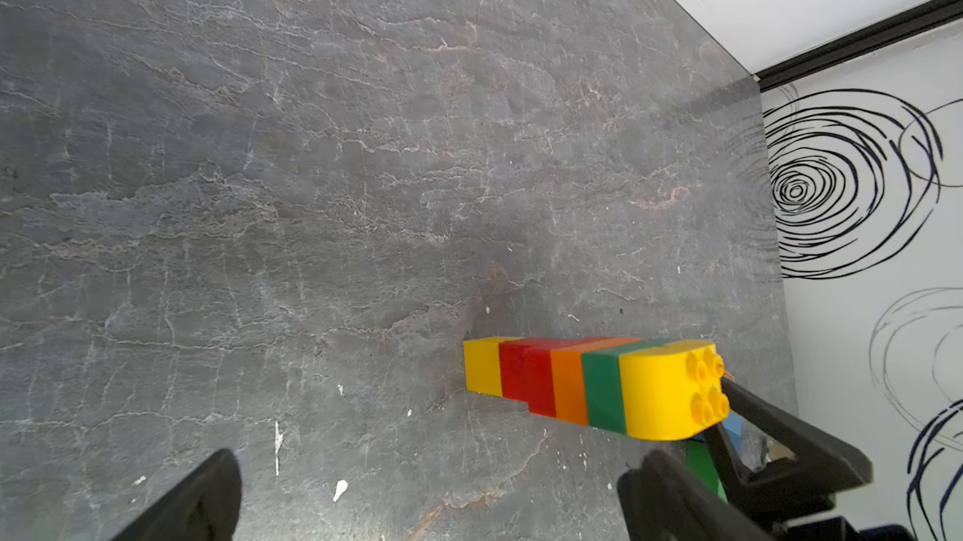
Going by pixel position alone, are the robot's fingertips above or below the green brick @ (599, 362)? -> below
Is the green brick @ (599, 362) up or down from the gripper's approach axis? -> down
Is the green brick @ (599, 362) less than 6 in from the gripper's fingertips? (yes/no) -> yes
